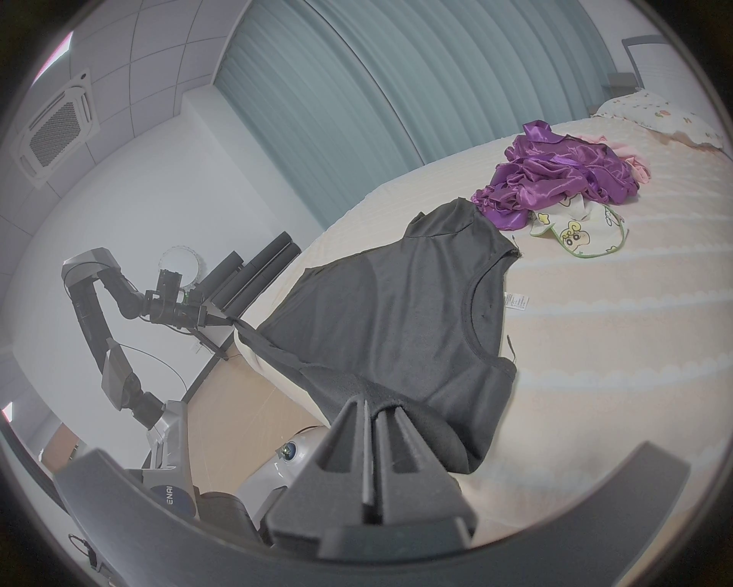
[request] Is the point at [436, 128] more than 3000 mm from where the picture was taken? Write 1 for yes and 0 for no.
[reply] 0
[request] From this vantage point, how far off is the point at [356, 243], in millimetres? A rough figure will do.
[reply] ~637 mm
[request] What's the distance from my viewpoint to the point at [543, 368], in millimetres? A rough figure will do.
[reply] ~127 mm
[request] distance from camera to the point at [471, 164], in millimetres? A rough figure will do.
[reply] ~658 mm
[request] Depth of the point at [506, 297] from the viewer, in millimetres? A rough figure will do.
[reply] ~200 mm
